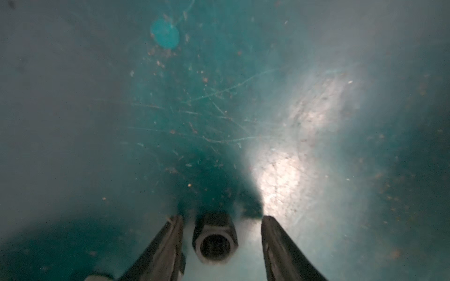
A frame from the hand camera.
Starting from the current fingertip position, how should the arm move in the gripper frame to reach the black nut located at [214, 239]? No need to be exact.
Roughly 5 millimeters to the left, 7 millimeters down and 4 millimeters back.
